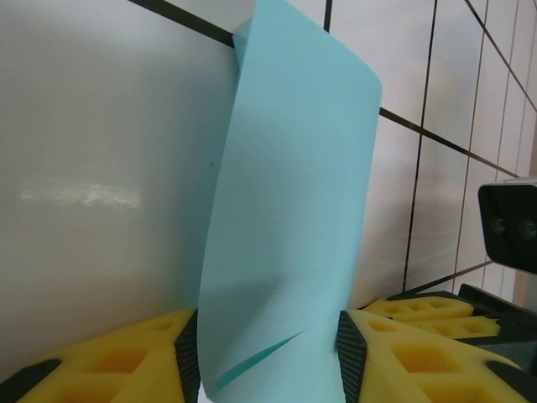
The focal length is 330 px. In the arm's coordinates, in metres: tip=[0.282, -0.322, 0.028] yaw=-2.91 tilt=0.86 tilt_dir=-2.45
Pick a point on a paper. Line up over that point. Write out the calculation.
Paper: at (288, 216)
Spot straight below the gripper: (242, 310)
Gap right in the picture ≈ 0.020 m
Gap up in the picture ≈ 0.027 m
Picture right, in the arm's axes = (cos(yaw), sin(yaw)) = (cos(-2.91), sin(-2.91)) = (-0.973, -0.230)
Picture up, in the arm's axes = (-sin(yaw), cos(yaw)) = (0.230, -0.973)
Move = gap right · picture right + gap up · picture up = 0.020 · (-0.973, -0.230) + 0.027 · (0.230, -0.973) = (-0.013, -0.031) m
Goal = tip + move = (0.282, -0.322) + (-0.013, -0.031) = (0.269, -0.353) m
Distance to move = √((-0.013)² + (-0.031)²) = 0.034 m
Lined up before moving (within 0.02 m)? 0.034 ≥ 0.02, so no
